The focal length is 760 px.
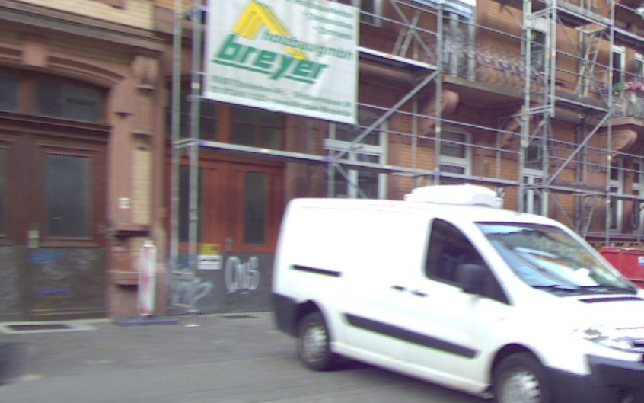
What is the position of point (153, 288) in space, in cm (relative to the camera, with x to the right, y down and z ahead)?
(-264, 135, 1261)

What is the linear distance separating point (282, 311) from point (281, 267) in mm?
530

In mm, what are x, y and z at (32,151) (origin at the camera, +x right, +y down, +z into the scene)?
(-4210, -670, 12161)

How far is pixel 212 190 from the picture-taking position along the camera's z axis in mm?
13775

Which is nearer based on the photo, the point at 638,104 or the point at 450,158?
the point at 450,158

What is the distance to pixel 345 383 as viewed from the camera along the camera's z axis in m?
7.78

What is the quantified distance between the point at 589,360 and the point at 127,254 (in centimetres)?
852

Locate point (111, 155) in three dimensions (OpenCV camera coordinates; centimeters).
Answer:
(-323, -67, 1264)

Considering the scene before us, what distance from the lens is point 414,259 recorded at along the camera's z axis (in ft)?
24.1

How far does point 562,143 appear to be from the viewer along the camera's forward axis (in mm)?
18669

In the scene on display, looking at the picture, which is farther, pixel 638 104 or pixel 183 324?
pixel 638 104

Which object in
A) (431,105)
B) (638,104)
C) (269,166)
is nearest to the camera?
(269,166)

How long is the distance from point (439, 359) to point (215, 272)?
24.2ft

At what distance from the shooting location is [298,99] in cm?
1317

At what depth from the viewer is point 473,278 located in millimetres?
6421

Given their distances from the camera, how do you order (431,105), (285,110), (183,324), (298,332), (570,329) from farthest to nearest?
(431,105) > (285,110) > (183,324) > (298,332) > (570,329)

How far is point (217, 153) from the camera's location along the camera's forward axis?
13.8 m

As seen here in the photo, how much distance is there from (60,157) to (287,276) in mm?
4989

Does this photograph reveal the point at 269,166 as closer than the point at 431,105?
Yes

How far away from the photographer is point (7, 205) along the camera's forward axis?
471 inches

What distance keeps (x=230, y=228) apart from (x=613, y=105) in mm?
10881

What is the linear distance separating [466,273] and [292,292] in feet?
10.2

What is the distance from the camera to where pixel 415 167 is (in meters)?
14.5
